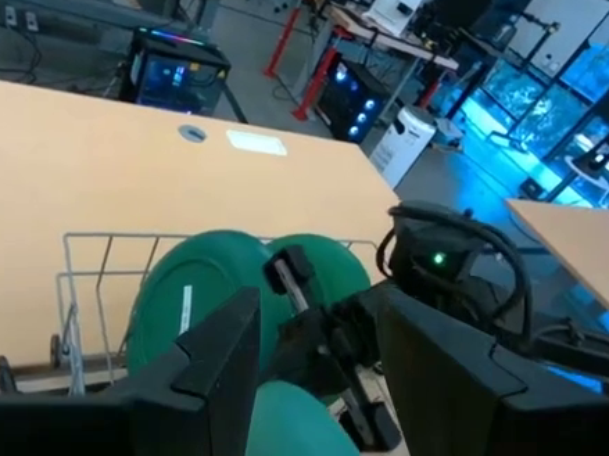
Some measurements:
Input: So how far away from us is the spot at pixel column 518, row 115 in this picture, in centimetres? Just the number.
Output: 458.5
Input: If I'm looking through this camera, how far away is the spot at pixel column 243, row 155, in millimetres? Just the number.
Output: 1198
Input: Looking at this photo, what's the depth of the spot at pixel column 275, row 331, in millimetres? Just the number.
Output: 454
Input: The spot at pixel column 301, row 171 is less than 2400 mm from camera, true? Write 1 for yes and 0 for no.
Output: 1
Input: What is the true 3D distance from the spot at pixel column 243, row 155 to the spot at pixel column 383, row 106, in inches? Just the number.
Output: 93.1
